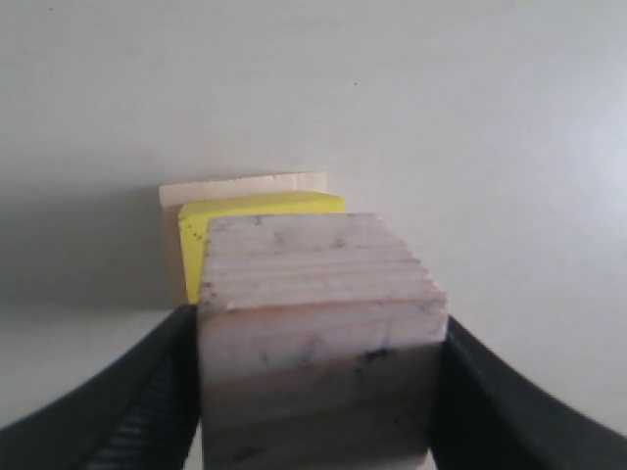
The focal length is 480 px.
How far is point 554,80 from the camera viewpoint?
1.149 ft

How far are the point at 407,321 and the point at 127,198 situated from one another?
0.769 ft

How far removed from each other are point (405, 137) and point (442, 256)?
0.287 feet

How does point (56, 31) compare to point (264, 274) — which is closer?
point (264, 274)

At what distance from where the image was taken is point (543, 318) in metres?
0.364

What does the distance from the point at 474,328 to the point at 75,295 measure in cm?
26.7

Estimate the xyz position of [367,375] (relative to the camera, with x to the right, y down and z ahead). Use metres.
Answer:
(0.010, 0.028, 0.084)

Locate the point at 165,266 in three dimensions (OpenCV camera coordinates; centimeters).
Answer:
(-9.0, 3.3, 29.7)

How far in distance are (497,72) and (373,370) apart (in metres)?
0.298

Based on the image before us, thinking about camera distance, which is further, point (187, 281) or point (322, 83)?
point (322, 83)

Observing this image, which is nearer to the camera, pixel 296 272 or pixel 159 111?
pixel 296 272

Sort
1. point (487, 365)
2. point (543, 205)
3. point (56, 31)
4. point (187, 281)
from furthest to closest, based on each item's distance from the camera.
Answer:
point (543, 205)
point (56, 31)
point (187, 281)
point (487, 365)

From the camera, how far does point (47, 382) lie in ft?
0.939

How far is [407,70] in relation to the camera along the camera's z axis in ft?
1.061

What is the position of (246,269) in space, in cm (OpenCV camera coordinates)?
(-1.4, 1.2, 10.3)

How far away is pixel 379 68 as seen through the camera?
31.9 cm

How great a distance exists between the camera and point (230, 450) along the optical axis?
6.2cm

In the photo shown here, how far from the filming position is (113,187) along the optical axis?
0.939ft

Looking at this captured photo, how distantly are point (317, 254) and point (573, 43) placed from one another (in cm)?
33.2

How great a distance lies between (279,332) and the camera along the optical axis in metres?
0.091

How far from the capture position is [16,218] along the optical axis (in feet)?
0.905

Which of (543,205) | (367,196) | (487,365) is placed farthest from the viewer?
(543,205)

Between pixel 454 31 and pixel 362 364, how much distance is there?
0.976 ft
